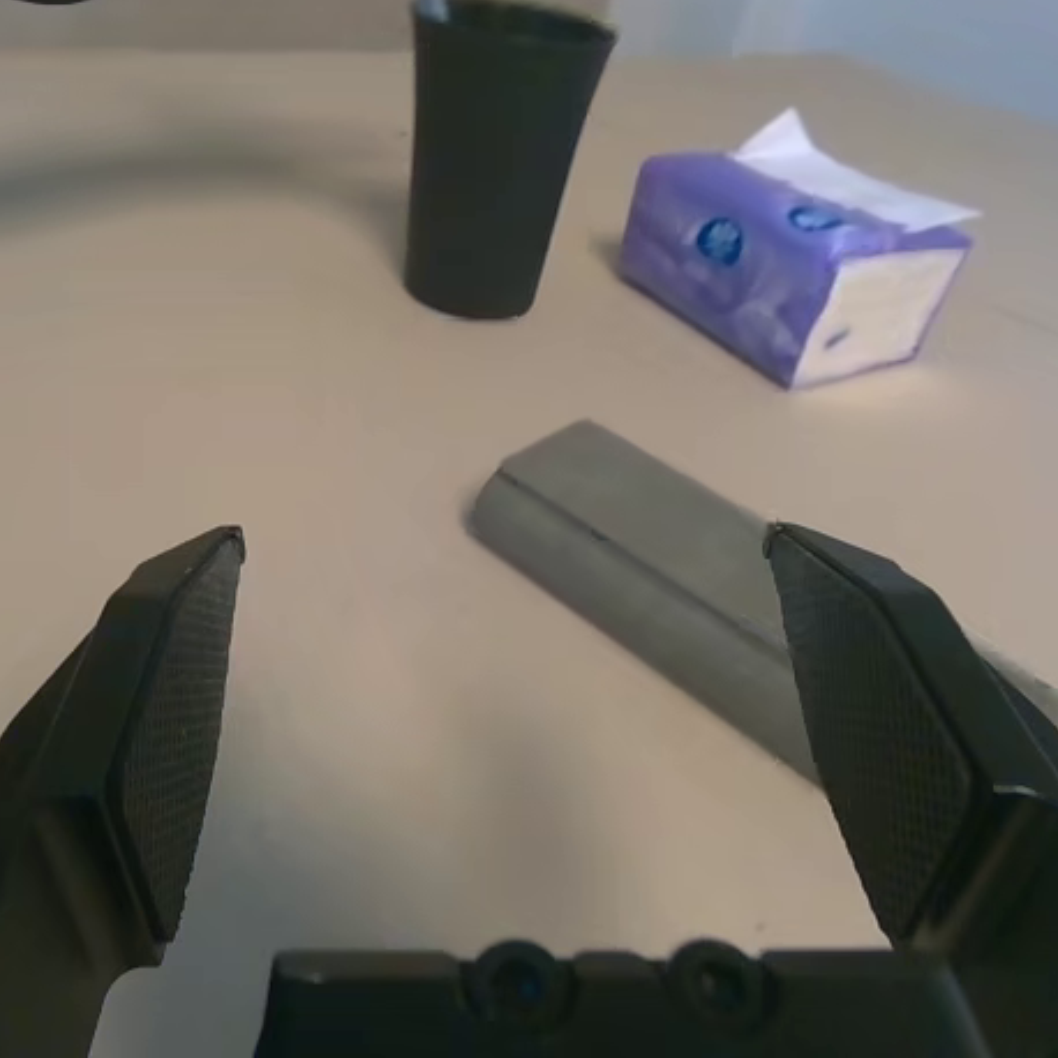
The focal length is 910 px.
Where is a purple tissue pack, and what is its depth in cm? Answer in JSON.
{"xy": [816, 266], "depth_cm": 35.4}
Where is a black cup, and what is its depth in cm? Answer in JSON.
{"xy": [507, 70], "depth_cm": 32.8}
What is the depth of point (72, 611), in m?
0.244
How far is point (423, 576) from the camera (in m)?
0.272
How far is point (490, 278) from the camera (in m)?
0.390
